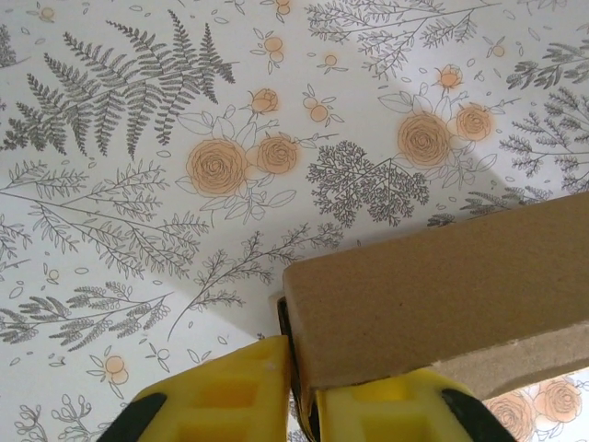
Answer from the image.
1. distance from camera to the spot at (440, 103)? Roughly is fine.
26 centimetres
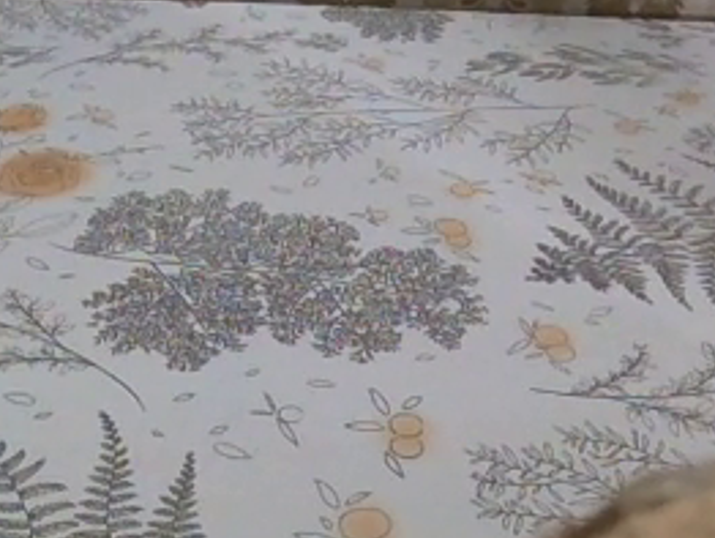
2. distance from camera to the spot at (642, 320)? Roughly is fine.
33 centimetres
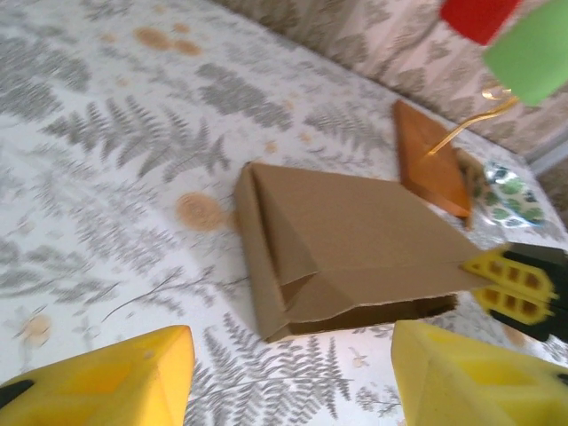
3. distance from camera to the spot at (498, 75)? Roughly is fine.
35 centimetres
